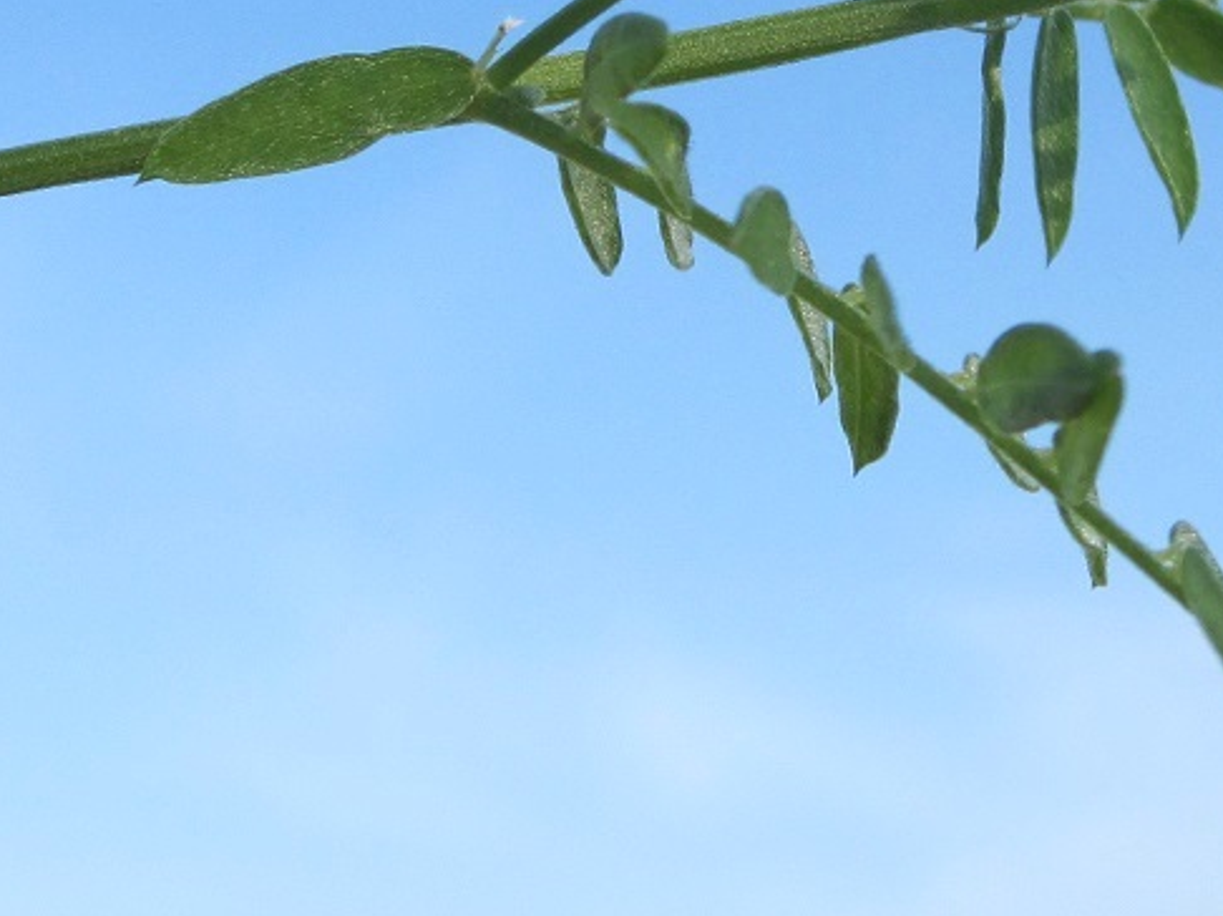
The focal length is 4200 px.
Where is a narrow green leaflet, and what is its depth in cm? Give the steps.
Location: (315, 117)
Edge pixels: (142, 169), (474, 71)
Size in the image = √((474 − 142)² + (169 − 71)²) = 346 px
Actual size ≈ 1.8 cm
Distance from the camera = focal length × actual size ÷ size in the image = 4200 × 1.8 ÷ 346 = 21.8 cm
